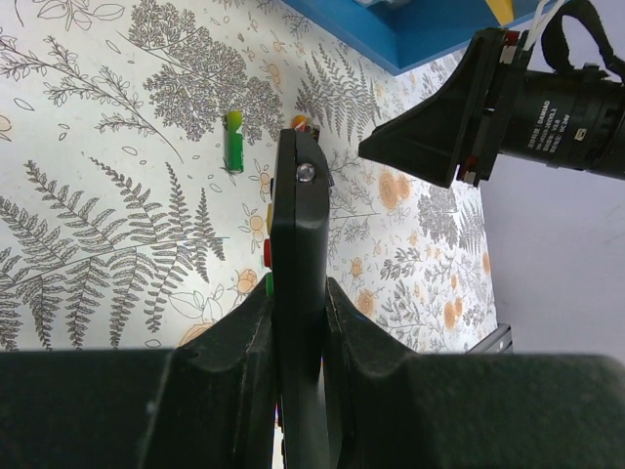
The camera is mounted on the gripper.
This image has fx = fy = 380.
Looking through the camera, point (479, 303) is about 65.2 cm away.
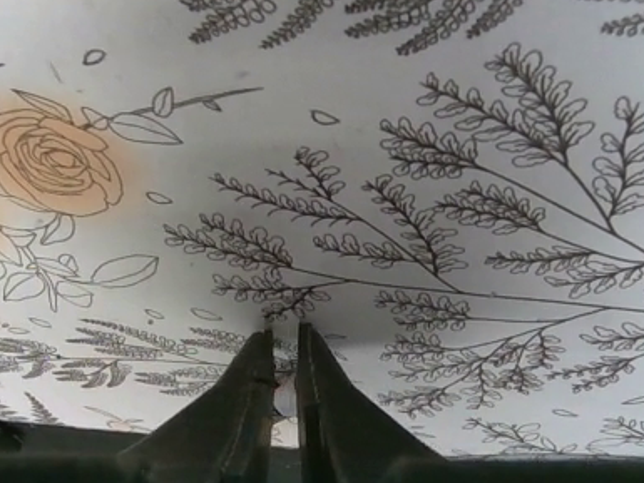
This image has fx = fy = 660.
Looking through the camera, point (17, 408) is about 20.8 cm away.
